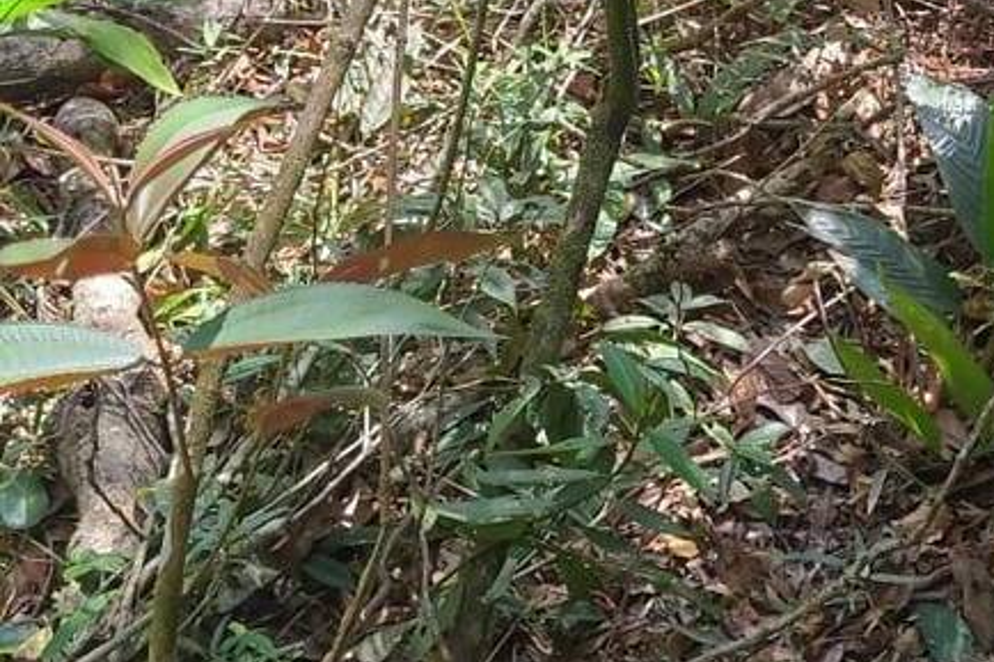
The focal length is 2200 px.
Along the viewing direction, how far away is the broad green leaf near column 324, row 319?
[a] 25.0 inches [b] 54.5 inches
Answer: b
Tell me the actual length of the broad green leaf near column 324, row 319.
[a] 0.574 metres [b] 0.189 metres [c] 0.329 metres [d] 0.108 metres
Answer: b
